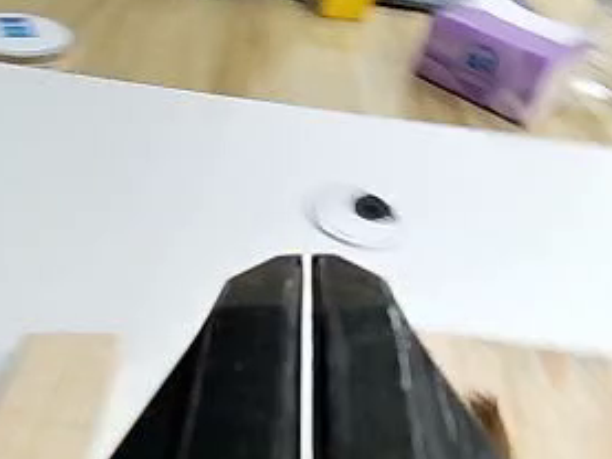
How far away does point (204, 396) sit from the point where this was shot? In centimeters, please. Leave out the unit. 6.8
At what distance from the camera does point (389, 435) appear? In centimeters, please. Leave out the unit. 6.4
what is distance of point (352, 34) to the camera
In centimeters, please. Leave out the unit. 63.9
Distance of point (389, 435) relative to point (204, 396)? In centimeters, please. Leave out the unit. 1.9
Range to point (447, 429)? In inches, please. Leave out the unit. 2.6
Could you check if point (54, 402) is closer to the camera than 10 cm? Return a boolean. false
